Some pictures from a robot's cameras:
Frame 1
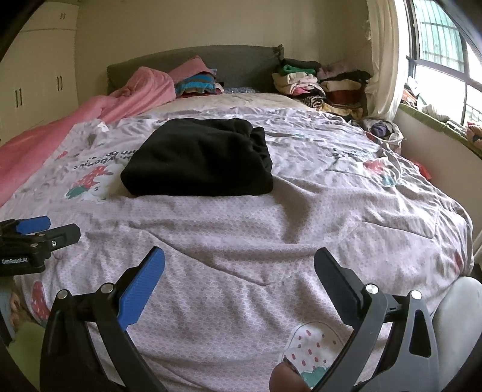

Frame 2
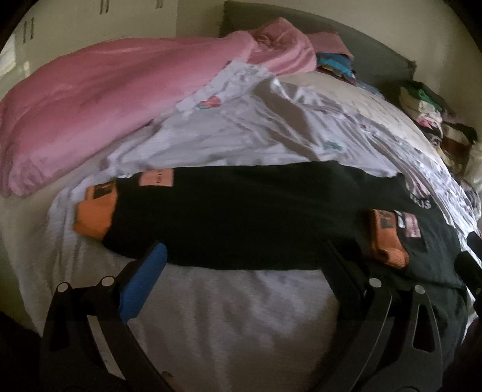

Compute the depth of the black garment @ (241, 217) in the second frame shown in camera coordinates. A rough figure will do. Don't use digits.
Nineteen centimetres.
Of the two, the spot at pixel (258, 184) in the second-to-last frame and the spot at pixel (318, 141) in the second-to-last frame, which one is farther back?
The spot at pixel (318, 141) in the second-to-last frame.
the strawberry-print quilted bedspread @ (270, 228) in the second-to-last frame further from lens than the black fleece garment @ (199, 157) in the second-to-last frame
No.
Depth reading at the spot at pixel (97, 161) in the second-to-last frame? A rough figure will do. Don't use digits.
Thirty-three centimetres.
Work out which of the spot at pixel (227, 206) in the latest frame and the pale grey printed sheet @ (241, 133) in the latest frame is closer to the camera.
The spot at pixel (227, 206) in the latest frame.
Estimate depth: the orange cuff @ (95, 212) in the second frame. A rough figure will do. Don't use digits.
Sixteen centimetres.
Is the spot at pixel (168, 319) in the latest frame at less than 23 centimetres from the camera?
Yes.
